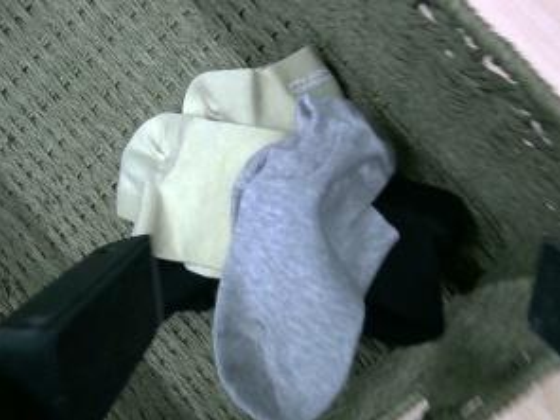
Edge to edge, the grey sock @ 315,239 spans 2.7 in.
